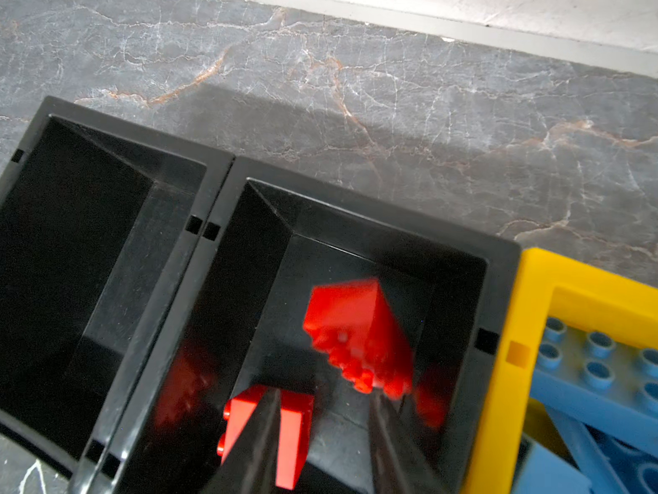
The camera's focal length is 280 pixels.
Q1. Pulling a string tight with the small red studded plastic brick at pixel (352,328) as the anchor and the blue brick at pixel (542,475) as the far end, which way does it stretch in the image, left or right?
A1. right

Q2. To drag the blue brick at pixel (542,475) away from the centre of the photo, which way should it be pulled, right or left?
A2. right

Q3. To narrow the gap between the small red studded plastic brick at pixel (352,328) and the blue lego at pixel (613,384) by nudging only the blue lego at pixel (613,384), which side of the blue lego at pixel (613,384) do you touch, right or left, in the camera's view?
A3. right

